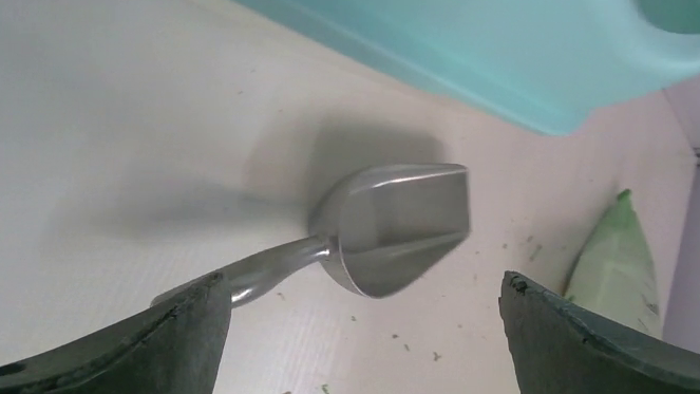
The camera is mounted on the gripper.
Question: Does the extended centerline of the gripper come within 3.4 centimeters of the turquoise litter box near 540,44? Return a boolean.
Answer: false

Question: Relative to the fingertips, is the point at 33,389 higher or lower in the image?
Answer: lower

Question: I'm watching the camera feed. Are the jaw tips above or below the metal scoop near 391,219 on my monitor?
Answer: below

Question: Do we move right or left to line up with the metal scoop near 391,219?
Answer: right

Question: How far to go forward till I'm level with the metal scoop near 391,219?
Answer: 12.3 centimeters

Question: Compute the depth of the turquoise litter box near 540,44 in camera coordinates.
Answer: 19.9 centimeters

